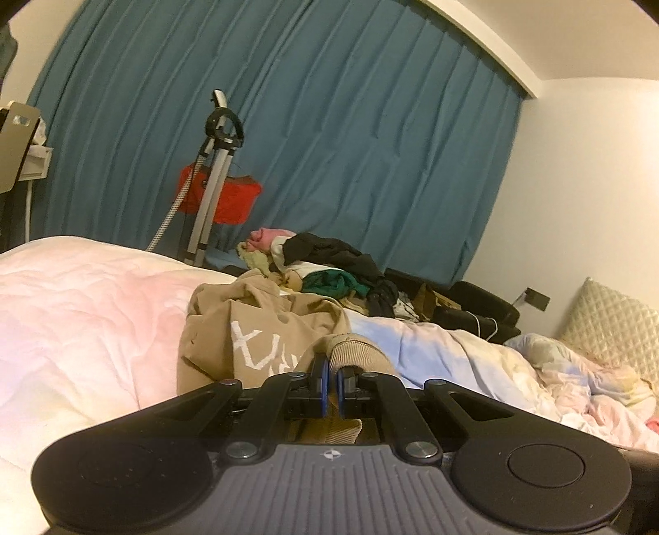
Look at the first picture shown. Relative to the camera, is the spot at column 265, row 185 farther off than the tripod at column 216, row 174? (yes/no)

yes

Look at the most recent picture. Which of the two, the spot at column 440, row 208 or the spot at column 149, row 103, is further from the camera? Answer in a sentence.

It would be the spot at column 440, row 208.

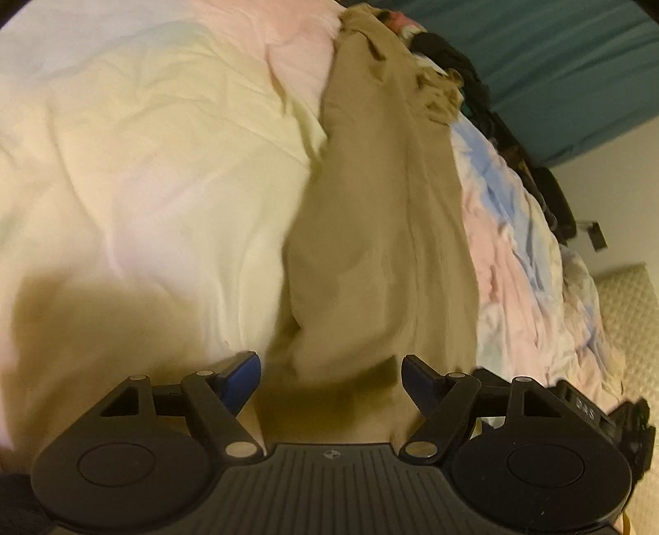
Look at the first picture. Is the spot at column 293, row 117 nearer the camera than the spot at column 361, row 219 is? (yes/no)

yes

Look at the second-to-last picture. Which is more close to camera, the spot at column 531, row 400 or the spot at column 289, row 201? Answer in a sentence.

The spot at column 531, row 400 is closer to the camera.

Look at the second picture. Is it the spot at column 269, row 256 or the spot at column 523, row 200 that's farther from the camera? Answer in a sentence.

The spot at column 523, row 200 is more distant.

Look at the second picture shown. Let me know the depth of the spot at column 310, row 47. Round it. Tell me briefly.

0.3 metres from the camera.

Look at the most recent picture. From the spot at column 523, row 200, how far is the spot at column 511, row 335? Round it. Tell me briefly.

roughly 0.5 metres

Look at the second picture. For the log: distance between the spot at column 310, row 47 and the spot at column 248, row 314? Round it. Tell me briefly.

Best guess: 0.3 metres.

